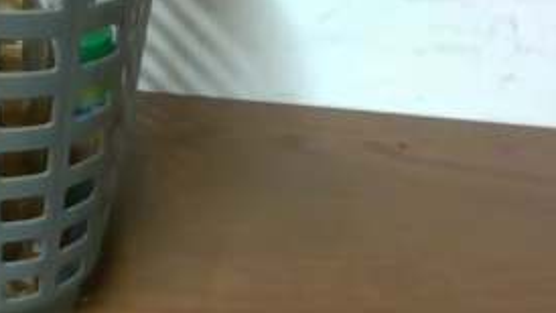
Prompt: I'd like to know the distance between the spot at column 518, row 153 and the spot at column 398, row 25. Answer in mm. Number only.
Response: 149

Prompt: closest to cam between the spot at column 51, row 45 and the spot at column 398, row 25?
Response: spot at column 51, row 45

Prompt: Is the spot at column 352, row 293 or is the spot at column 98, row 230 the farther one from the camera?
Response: spot at column 352, row 293

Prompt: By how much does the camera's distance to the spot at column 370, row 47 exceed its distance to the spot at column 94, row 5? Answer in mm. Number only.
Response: 397

